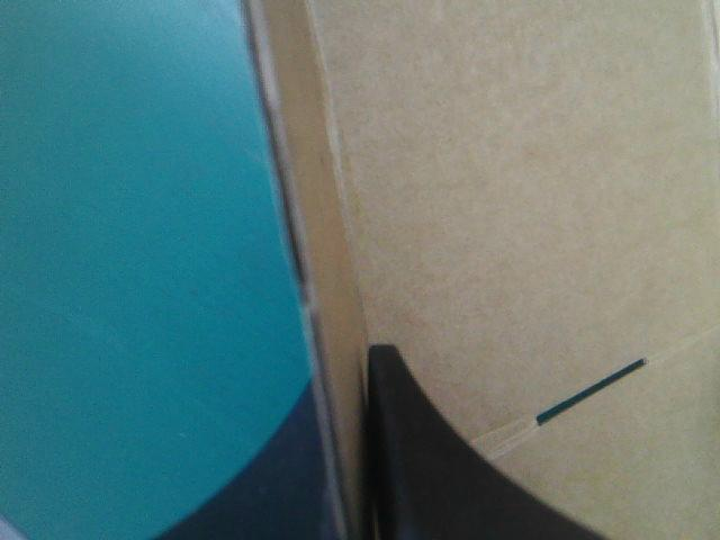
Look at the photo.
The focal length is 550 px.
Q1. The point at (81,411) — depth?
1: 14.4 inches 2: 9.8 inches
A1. 1

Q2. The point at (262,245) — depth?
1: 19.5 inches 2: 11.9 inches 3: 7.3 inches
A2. 2

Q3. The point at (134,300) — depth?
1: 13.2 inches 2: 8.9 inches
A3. 1

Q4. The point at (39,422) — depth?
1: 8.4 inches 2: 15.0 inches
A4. 2

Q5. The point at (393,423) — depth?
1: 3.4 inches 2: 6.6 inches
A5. 1

